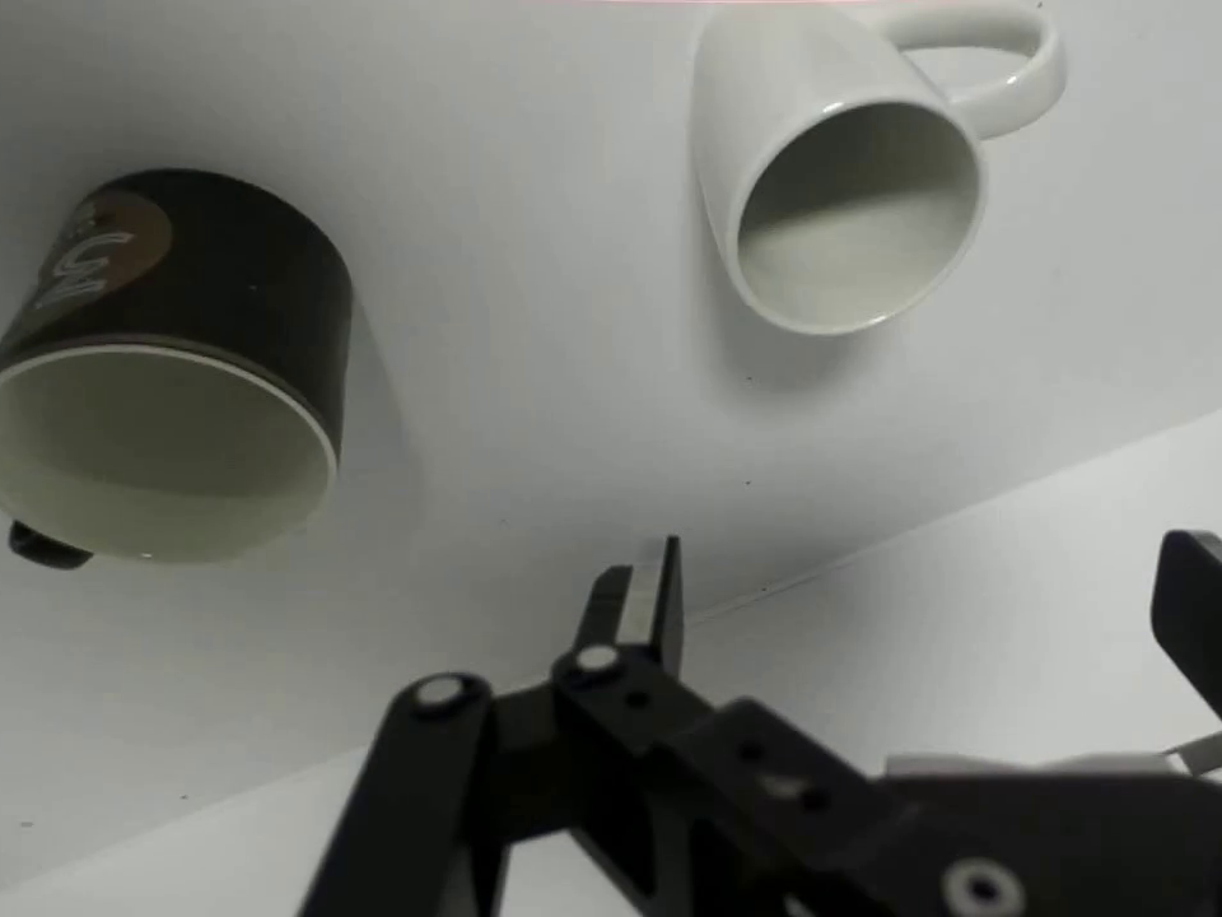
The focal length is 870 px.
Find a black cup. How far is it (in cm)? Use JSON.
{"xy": [234, 280], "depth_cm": 24.9}
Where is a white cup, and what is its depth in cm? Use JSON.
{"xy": [768, 127], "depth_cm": 20.9}
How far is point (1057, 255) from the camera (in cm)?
38.6
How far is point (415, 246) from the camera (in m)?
0.313
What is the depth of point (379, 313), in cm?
33.0
